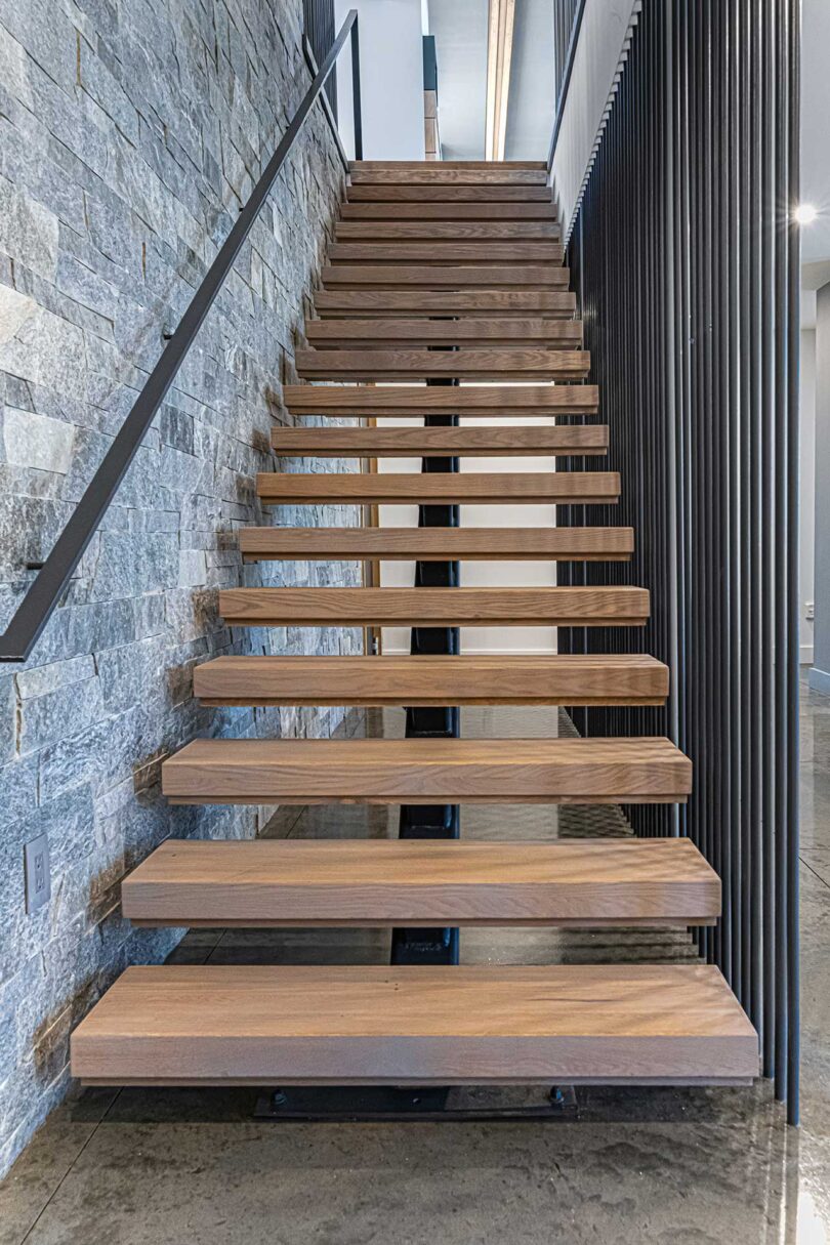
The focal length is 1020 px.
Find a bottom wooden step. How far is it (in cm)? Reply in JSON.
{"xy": [416, 1029], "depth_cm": 153.1}
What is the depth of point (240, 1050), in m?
1.528
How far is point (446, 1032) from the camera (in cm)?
152.4
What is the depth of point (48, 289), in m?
1.625
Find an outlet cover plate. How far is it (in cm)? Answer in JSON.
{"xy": [36, 873], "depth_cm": 158.8}
